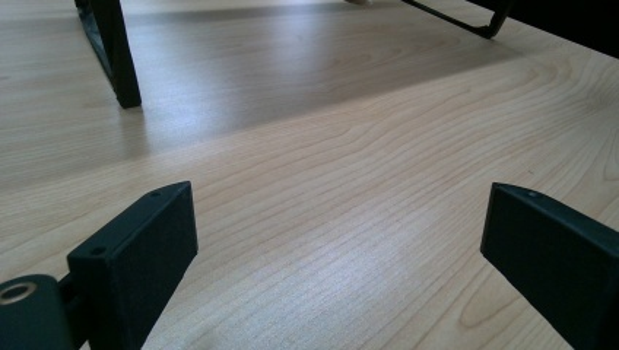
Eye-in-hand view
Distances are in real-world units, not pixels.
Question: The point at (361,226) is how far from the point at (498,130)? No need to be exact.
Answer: 0.19 m

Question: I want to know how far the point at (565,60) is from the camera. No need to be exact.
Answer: 0.48 m

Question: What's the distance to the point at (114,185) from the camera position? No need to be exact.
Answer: 0.18 m

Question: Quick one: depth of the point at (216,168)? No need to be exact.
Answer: 0.21 m

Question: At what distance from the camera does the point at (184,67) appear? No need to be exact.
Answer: 0.30 m

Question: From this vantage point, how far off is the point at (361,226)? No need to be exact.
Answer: 0.18 m

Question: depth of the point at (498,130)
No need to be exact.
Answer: 0.29 m

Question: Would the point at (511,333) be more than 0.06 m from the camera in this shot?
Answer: Yes

